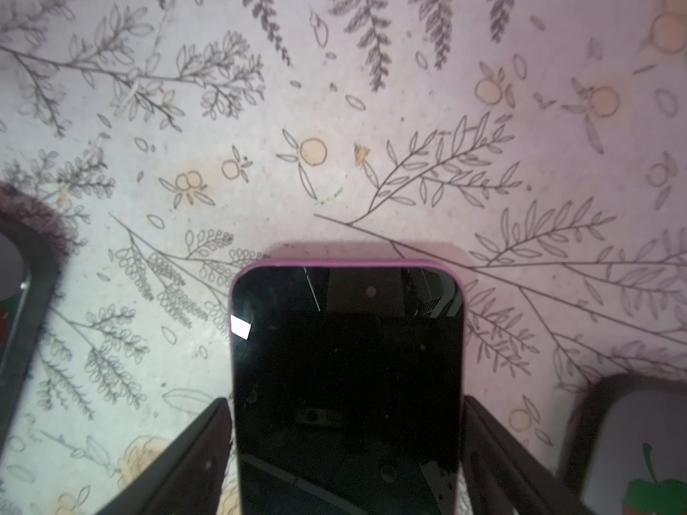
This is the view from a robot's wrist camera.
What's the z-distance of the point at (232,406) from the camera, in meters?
0.095 meters.

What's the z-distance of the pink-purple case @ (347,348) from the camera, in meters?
0.090 meters.

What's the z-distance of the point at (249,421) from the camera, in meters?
0.095 meters.

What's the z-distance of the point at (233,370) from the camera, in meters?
0.094 meters.

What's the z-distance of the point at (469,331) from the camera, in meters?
0.096 meters.

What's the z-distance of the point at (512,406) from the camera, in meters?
0.098 meters.

